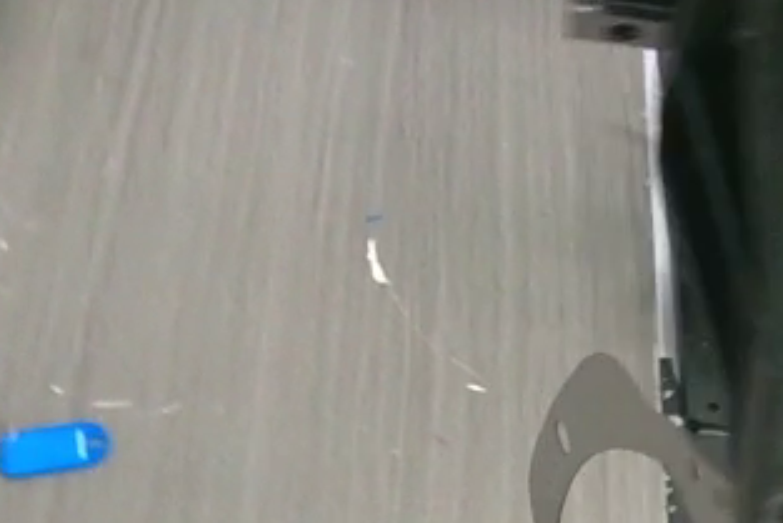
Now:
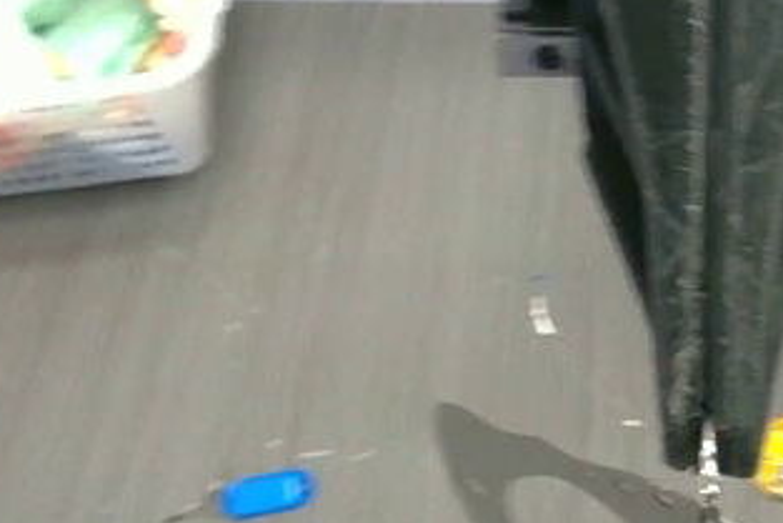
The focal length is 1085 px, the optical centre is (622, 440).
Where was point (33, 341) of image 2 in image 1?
out of view
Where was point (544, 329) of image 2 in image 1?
[379, 276]
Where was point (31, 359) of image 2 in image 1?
out of view
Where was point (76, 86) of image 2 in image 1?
out of view
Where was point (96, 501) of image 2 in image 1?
out of view
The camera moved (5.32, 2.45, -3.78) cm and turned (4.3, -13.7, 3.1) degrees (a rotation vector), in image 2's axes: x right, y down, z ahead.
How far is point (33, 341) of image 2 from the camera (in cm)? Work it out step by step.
In image 1: out of view, so can't triangulate
Estimated depth ≈ 62.3 cm
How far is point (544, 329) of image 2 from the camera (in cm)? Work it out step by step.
In image 1: (379, 276)
Lens distortion: small
With the camera's turn undone = (379, 276) rotated by (-4.3, 13.7, -3.1) degrees = (637, 368)
Disparity in x = 637 − 544 = 93 px
Pixels from centre = 637 − 622 = 15 px
Depth = (focal length × move right − pixels from centre × move ahead) ÷ disparity = (1085 × 5.32 − 15 × (-3.78)) ÷ 93 = (5772.2 − (-56.7)) ÷ 93 = 5828.9 ÷ 93 = 62.7 cm
